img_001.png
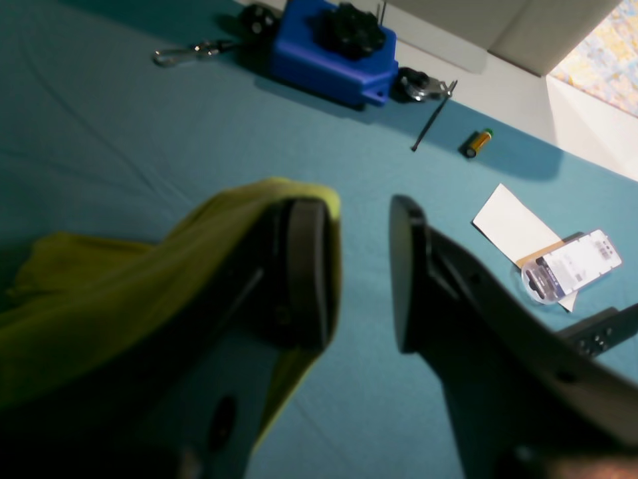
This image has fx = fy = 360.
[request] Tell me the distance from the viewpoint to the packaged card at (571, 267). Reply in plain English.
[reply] The packaged card at (571, 267) has a depth from the camera of 35.3cm.
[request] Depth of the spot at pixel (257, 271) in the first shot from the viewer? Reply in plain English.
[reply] From the lens, the spot at pixel (257, 271) in the first shot is about 8.2cm away.
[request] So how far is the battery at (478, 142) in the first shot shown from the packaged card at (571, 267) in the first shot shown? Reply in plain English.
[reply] The packaged card at (571, 267) in the first shot shown lies at a distance from the battery at (478, 142) in the first shot shown of about 16.7cm.
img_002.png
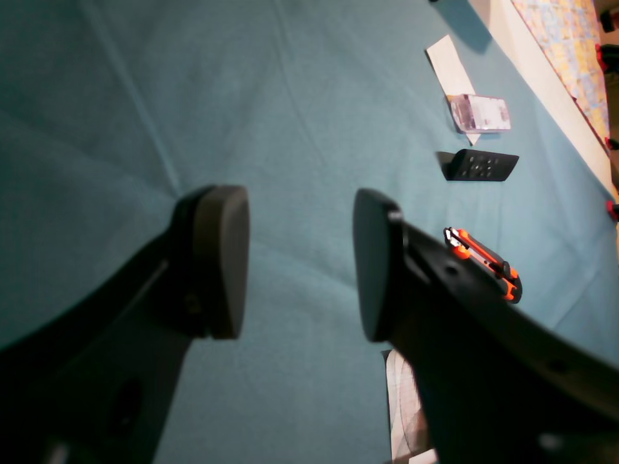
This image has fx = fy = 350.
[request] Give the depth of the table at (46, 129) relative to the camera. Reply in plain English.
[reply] In camera coordinates, the table at (46, 129) has a depth of 18.3cm.
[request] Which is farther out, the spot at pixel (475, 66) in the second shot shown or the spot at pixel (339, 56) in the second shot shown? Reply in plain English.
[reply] Between the spot at pixel (475, 66) in the second shot shown and the spot at pixel (339, 56) in the second shot shown, the greater distance from the camera belongs to the spot at pixel (475, 66) in the second shot shown.
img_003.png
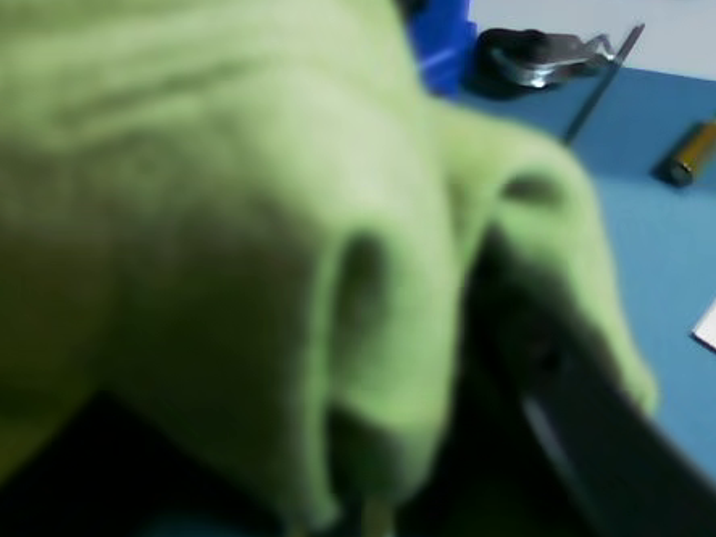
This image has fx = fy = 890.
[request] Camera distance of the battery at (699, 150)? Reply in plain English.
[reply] The camera sees the battery at (699, 150) at a depth of 39.2cm.
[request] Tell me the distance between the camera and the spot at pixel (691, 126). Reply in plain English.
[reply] In this image, the depth of the spot at pixel (691, 126) is roughly 40.6cm.
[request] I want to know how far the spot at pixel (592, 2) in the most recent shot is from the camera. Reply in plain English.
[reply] The spot at pixel (592, 2) in the most recent shot lies at roughly 46.2cm from the camera.
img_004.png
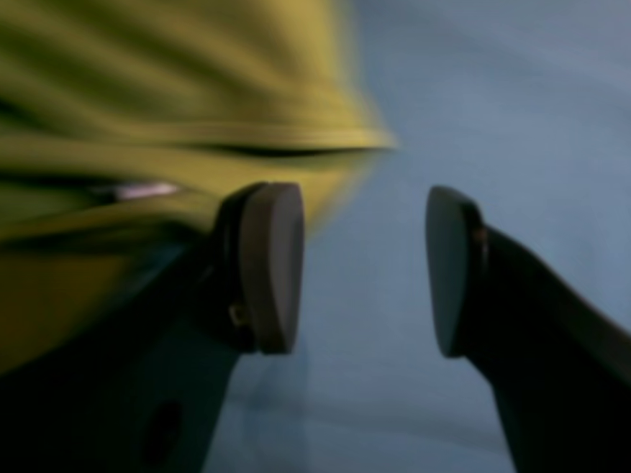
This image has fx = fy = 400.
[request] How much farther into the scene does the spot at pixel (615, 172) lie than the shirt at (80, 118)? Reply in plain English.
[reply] Compared with the shirt at (80, 118), the spot at pixel (615, 172) is farther from the lens by 5.1cm.
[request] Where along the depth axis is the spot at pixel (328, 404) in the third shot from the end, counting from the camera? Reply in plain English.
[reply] The camera is separated from the spot at pixel (328, 404) in the third shot from the end by 27.0cm.
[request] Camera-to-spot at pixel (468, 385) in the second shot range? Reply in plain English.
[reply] The estimated depth of the spot at pixel (468, 385) in the second shot from the camera is 6.6cm.
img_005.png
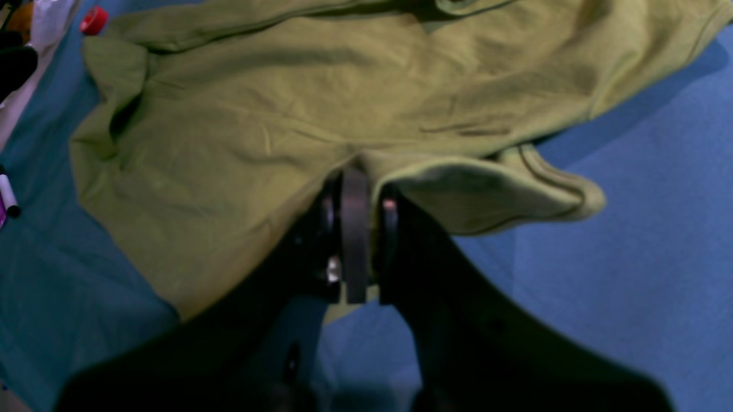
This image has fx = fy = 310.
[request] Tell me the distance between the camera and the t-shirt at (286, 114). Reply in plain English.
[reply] Measured from the camera, the t-shirt at (286, 114) is 23.4cm away.
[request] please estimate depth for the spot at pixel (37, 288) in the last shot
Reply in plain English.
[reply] The distance from the camera to the spot at pixel (37, 288) in the last shot is 32.6cm.
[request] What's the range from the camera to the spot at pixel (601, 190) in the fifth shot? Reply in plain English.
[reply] As far as I can tell, the spot at pixel (601, 190) in the fifth shot is 16.9cm from the camera.
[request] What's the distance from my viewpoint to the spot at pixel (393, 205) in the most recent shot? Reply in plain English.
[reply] The distance between the camera and the spot at pixel (393, 205) in the most recent shot comes out to 9.1cm.
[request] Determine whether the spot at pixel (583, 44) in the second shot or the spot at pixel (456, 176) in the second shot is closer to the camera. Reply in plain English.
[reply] Of the two, the spot at pixel (583, 44) in the second shot and the spot at pixel (456, 176) in the second shot, the one nearest the camera is the spot at pixel (456, 176) in the second shot.
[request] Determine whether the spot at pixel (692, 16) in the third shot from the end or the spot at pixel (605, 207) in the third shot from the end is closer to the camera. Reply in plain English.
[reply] Between the spot at pixel (692, 16) in the third shot from the end and the spot at pixel (605, 207) in the third shot from the end, the lens is nearest to the spot at pixel (605, 207) in the third shot from the end.
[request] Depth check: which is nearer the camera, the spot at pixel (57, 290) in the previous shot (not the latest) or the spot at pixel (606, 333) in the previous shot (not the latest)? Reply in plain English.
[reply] Between the spot at pixel (57, 290) in the previous shot (not the latest) and the spot at pixel (606, 333) in the previous shot (not the latest), the one closer to the camera is the spot at pixel (606, 333) in the previous shot (not the latest).
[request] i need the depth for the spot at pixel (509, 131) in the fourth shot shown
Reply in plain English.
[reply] From the lens, the spot at pixel (509, 131) in the fourth shot shown is about 21.4cm away.
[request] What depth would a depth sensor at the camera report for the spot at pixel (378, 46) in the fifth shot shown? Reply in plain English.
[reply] The camera sees the spot at pixel (378, 46) in the fifth shot shown at a depth of 23.6cm.
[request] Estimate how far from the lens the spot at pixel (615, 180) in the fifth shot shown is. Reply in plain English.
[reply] The spot at pixel (615, 180) in the fifth shot shown lies at roughly 16.8cm from the camera.
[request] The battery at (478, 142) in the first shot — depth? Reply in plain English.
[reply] Looking through the camera, the battery at (478, 142) in the first shot is about 39.5cm away.
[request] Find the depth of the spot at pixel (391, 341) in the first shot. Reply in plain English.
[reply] The distance from the camera to the spot at pixel (391, 341) in the first shot is 29.2cm.
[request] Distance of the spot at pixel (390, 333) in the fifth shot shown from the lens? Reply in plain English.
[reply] From where the picture was taken, the spot at pixel (390, 333) in the fifth shot shown is about 19.6cm away.
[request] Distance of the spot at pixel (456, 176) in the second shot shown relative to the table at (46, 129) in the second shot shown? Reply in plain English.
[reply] The 3D distance between the table at (46, 129) in the second shot shown and the spot at pixel (456, 176) in the second shot shown comes to 39.6cm.
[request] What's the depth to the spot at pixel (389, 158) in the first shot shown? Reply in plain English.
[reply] The spot at pixel (389, 158) in the first shot shown appears at a camera distance of 36.8cm.
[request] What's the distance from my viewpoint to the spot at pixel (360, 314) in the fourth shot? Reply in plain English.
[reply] The camera is separated from the spot at pixel (360, 314) in the fourth shot by 19.2cm.
